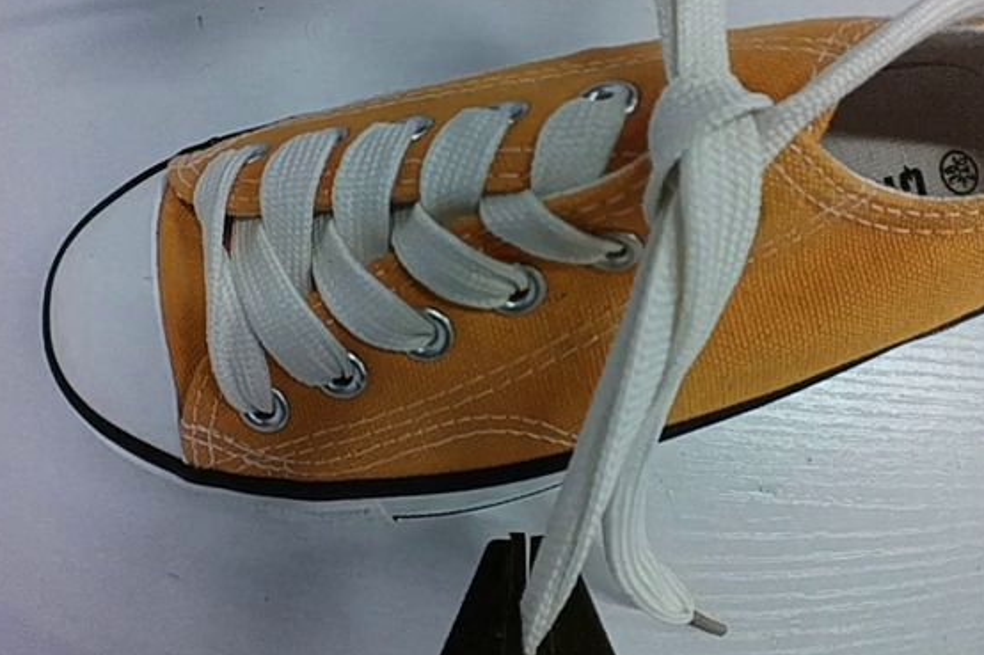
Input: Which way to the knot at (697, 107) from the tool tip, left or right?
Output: Right, as far as I can tell.
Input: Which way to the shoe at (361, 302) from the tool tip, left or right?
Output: Left, as far as I can tell.
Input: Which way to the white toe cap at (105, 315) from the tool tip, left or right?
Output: Left, as far as I can tell.
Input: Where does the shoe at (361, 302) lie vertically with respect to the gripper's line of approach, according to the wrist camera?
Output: Nudge it 4.0 cm up.
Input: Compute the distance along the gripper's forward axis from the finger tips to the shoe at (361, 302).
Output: Looks like 1.7 cm.
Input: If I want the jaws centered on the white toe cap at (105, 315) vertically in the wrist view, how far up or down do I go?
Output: Estimate: 3.3 cm up.
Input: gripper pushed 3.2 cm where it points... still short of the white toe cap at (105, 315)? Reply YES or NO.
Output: NO
